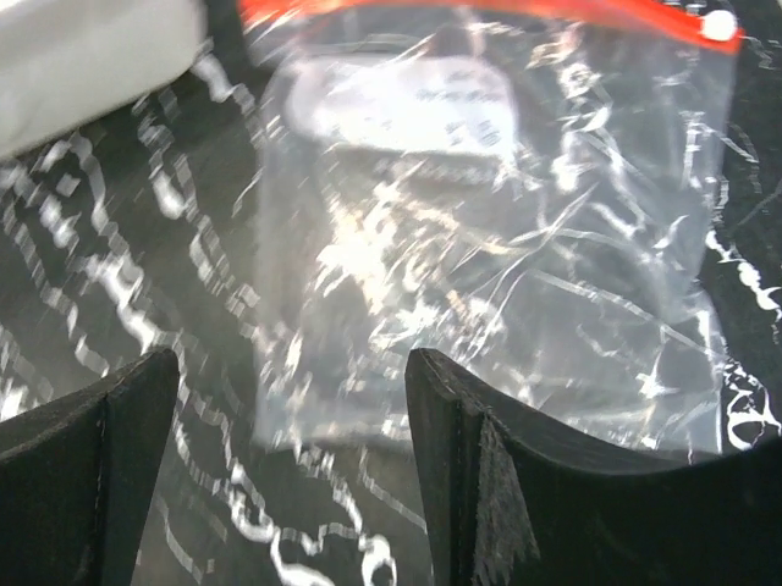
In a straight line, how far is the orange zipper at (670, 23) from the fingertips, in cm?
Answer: Roughly 29.1 centimetres.
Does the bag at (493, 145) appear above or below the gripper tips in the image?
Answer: Above.
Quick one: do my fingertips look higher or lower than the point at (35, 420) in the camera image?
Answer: Higher.
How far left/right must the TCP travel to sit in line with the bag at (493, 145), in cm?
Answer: 10.8 centimetres to the right.
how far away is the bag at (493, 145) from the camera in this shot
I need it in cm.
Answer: Roughly 29.5 centimetres.
